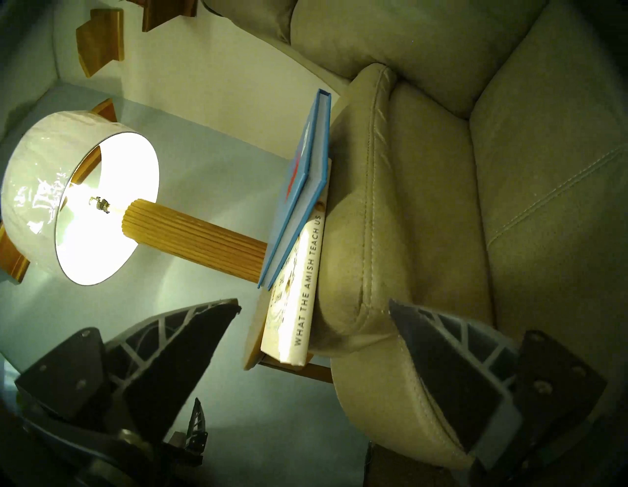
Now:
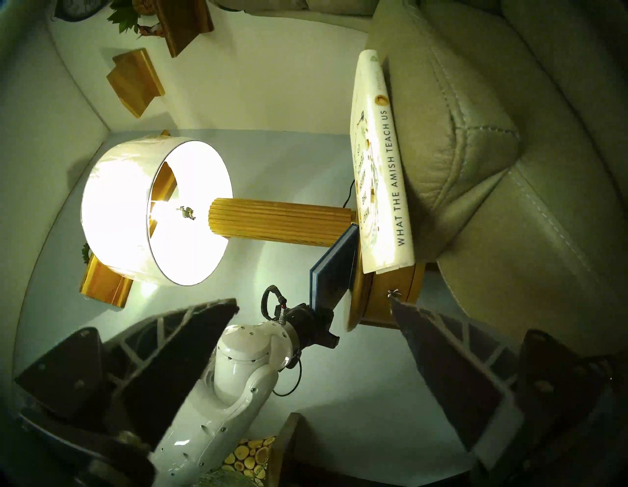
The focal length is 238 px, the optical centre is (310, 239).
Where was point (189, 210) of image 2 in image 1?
[105, 203]
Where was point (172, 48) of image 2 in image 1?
[146, 23]
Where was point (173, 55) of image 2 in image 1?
[144, 29]
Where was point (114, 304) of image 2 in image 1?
[13, 277]
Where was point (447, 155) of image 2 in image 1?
[349, 317]
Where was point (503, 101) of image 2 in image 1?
[419, 261]
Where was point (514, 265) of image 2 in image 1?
[382, 405]
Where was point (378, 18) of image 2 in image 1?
[348, 98]
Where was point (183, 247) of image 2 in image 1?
[89, 235]
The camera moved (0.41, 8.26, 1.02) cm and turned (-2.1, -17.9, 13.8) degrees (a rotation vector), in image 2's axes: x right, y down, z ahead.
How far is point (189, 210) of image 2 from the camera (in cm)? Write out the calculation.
In image 1: (105, 203)
Lens distortion: too large to triangulate
Estimated depth ≈ 73.9 cm
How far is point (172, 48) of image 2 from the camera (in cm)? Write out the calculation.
In image 1: (146, 23)
Lens distortion: too large to triangulate
Estimated depth ≈ 78.0 cm
